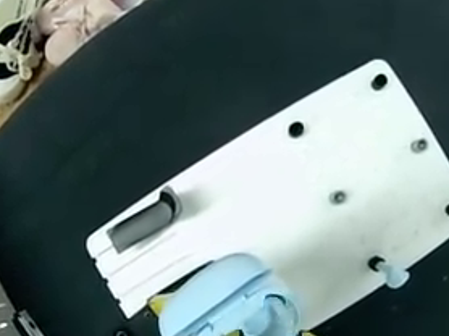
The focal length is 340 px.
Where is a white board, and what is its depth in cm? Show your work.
Position in the image: (259, 199)
Edge pixels: (230, 143), (335, 314)
Size in pixels = sqrt((335 - 230)**2 + (314 - 143)**2) = 201 px
Actual size ~ 15.8 cm
Depth = focal length * actual size / size in pixels = 340 * 15.8 / 201 = 26.7 cm
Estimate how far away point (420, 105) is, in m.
0.27
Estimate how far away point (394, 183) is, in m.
0.26
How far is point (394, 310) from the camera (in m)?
0.27
